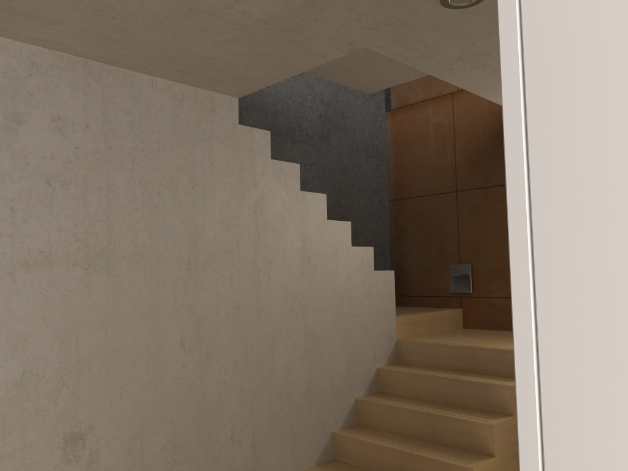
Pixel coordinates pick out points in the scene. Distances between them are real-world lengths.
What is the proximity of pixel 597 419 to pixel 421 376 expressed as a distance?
3.49 meters

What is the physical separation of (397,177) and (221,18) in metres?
3.50

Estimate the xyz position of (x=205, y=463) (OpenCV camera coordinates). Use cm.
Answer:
(-59, 125, 297)

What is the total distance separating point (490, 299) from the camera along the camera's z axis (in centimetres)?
476

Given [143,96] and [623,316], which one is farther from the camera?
[143,96]

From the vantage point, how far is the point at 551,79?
462 mm

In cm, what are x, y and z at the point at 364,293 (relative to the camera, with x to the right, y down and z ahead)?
(37, 43, 401)

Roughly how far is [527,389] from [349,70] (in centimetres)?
347

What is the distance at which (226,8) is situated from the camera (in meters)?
2.19

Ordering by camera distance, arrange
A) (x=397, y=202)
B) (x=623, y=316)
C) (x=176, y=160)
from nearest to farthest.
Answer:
(x=623, y=316), (x=176, y=160), (x=397, y=202)

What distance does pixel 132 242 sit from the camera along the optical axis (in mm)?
2758

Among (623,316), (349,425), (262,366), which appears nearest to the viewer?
(623,316)

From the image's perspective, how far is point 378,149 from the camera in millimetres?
5531

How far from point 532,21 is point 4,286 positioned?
2.44 metres

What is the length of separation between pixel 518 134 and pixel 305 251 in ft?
10.3

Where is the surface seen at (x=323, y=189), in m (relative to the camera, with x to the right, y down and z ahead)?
(0.09, -0.42, 4.93)

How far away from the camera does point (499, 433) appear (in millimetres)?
3155

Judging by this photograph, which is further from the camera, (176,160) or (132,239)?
(176,160)

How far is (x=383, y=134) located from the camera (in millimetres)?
5616

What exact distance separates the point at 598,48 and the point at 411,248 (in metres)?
5.00

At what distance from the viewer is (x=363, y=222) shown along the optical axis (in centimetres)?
529

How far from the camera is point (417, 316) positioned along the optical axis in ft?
14.6

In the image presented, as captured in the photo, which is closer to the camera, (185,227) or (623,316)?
(623,316)
